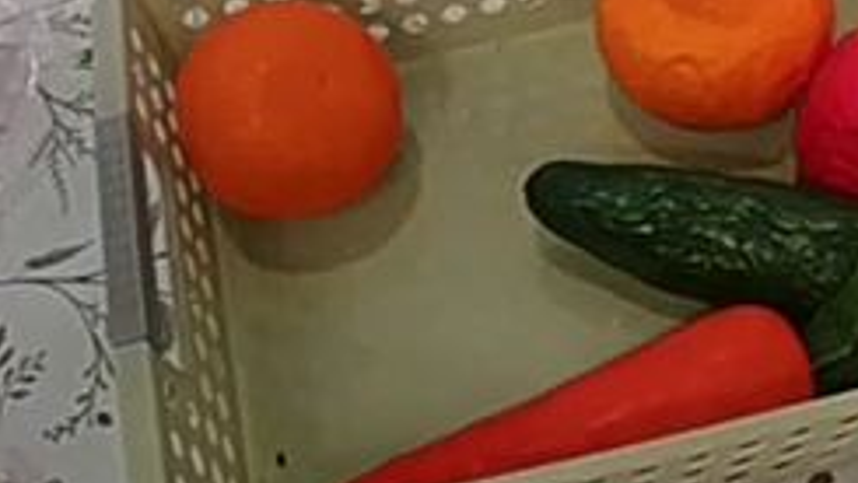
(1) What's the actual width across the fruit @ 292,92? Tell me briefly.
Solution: 7 centimetres
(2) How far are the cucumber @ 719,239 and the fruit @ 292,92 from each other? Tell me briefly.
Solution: approx 14 centimetres
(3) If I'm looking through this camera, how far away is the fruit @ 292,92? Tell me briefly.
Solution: 36 centimetres from the camera.
